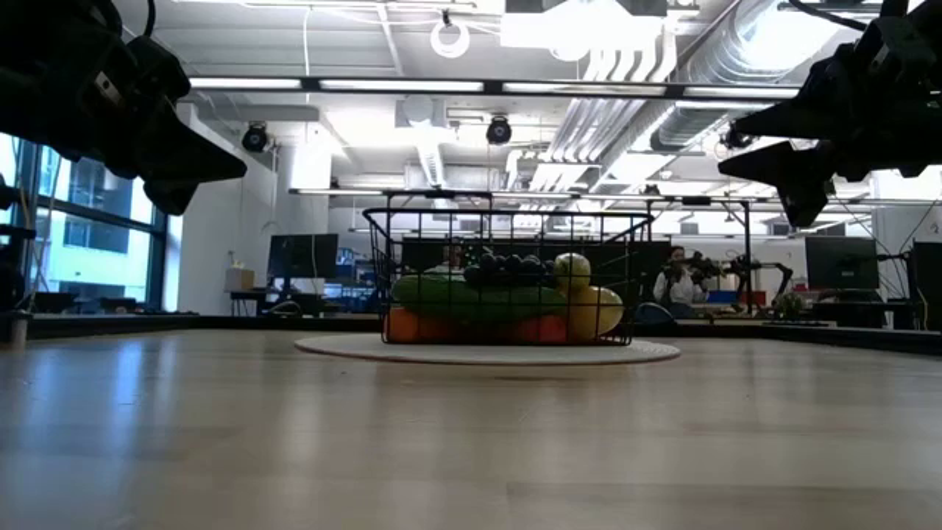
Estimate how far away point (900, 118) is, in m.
0.37
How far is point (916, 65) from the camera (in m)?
0.31
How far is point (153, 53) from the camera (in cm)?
39.6
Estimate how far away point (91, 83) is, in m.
0.31
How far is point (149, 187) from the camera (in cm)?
44.1
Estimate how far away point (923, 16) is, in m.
0.39
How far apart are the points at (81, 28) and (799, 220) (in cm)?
64.6
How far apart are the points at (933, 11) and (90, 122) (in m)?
0.64
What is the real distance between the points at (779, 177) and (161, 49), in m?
0.54
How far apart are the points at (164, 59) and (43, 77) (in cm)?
8.6
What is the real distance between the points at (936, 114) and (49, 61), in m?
0.69
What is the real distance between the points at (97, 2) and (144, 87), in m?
0.08
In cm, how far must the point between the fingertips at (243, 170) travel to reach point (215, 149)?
2.6
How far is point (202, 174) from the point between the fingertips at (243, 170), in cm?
3.1
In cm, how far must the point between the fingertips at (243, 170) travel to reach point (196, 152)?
3.6
